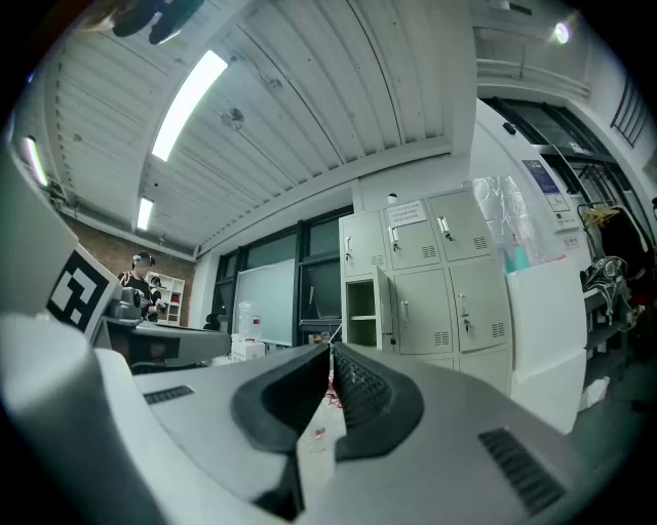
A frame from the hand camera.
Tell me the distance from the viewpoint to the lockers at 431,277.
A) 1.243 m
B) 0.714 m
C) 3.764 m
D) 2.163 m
B) 0.714 m

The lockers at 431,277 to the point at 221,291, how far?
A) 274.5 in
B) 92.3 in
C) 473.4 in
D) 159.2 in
D) 159.2 in

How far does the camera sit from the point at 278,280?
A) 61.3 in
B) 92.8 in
B) 92.8 in

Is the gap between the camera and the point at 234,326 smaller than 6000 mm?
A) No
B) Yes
B) Yes

